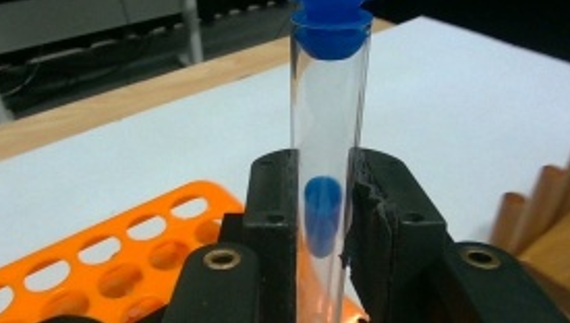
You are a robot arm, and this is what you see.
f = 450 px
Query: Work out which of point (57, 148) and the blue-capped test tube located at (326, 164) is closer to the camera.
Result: the blue-capped test tube located at (326, 164)
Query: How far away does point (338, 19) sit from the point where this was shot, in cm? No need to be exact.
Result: 7 centimetres
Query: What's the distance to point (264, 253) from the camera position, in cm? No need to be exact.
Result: 8 centimetres
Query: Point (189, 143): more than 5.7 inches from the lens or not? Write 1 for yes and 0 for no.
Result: 1
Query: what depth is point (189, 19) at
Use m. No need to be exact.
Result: 1.76 metres
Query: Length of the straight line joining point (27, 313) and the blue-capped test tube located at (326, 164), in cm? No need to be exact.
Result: 15 centimetres
